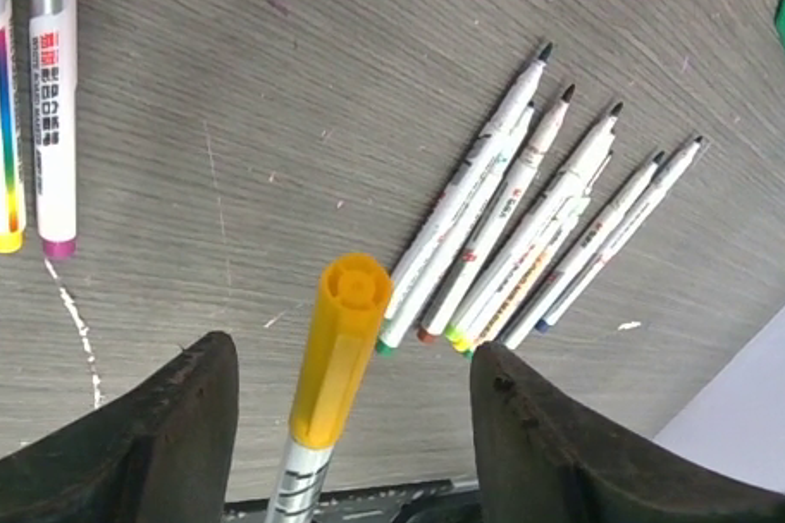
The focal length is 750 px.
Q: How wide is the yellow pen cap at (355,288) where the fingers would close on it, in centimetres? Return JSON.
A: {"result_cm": 1.1}
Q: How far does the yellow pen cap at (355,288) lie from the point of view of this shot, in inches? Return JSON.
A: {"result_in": 4.9}
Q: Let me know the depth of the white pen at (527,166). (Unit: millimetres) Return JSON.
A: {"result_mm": 306}
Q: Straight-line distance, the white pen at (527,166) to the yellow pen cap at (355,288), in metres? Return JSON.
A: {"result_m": 0.200}
